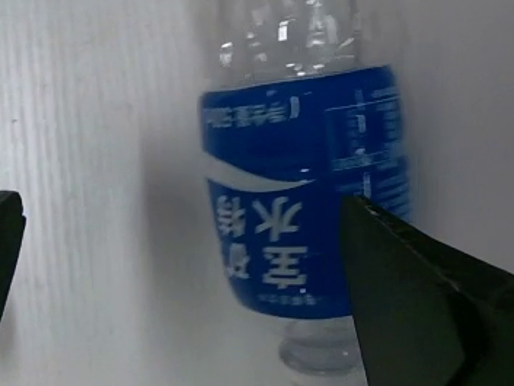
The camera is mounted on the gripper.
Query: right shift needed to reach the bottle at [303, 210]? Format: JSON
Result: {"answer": true}
